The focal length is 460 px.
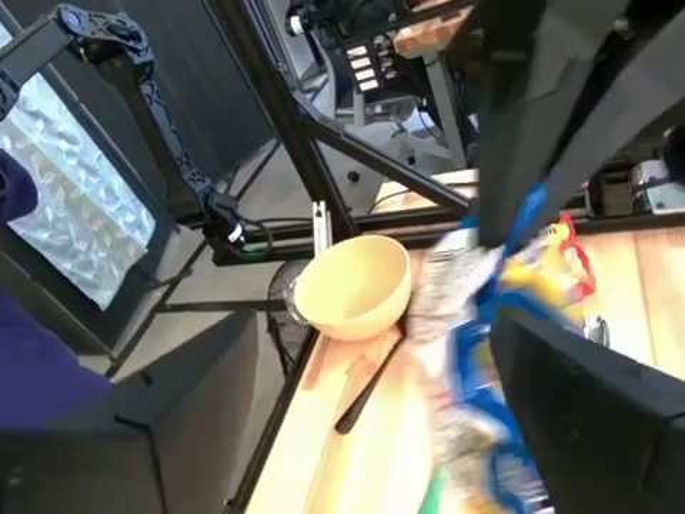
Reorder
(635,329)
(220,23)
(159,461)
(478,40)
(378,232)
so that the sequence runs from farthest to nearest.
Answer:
(378,232)
(220,23)
(635,329)
(478,40)
(159,461)

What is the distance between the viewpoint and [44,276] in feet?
6.59

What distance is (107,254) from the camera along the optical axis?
2.37m

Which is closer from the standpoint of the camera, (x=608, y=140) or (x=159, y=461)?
(x=159, y=461)

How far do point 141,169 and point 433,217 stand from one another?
8.514 feet

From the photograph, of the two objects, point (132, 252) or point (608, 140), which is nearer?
point (608, 140)

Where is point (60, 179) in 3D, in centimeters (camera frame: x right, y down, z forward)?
(-136.8, -37.8, 223.0)

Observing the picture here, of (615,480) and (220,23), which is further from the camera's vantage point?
(220,23)

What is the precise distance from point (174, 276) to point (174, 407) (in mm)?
2800

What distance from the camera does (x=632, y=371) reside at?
0.07 m

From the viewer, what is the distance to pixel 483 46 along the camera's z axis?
14.3 centimetres

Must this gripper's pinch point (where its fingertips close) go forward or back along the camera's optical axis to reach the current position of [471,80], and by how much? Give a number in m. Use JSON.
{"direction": "forward", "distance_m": 0.041}

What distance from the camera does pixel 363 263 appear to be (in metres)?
0.61

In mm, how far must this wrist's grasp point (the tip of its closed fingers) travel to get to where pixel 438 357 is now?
21

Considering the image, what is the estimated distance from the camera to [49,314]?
2.09 m

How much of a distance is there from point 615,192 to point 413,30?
1.19 metres

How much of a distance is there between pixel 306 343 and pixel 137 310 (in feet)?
7.08

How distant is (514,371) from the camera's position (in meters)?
0.10

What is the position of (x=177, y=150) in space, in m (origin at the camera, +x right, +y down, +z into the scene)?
(-0.244, -0.158, 0.686)

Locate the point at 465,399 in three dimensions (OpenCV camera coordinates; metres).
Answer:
(0.032, 0.037, 0.121)

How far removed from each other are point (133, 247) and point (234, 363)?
2743 mm

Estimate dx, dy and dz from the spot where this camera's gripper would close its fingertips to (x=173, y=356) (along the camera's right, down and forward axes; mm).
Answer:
(-39, -1, -30)

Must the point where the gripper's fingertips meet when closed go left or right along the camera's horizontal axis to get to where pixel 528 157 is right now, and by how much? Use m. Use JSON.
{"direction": "right", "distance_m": 0.035}

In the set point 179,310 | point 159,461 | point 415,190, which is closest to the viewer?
point 159,461

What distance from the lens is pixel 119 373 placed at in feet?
7.16

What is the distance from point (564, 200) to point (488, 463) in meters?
0.07

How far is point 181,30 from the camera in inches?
115.13
